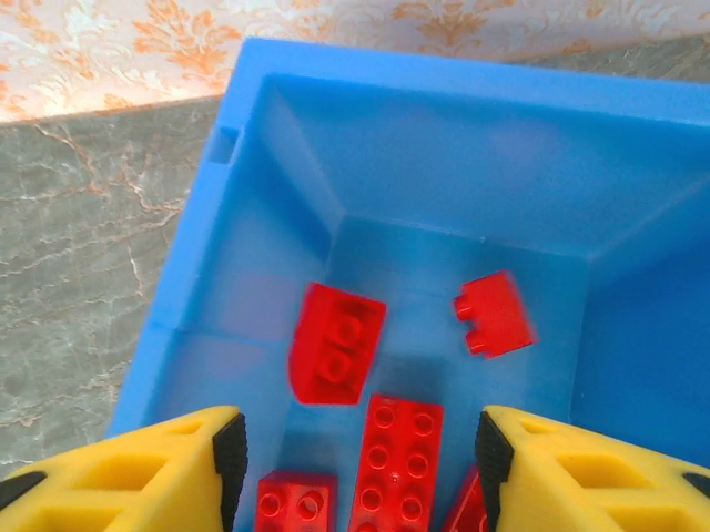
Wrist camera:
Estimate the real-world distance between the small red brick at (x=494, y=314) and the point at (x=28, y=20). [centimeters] approx 27.1 cm
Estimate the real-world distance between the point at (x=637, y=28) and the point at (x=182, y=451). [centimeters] approx 28.2 cm
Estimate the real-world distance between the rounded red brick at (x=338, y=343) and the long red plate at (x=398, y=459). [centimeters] approx 5.3 cm
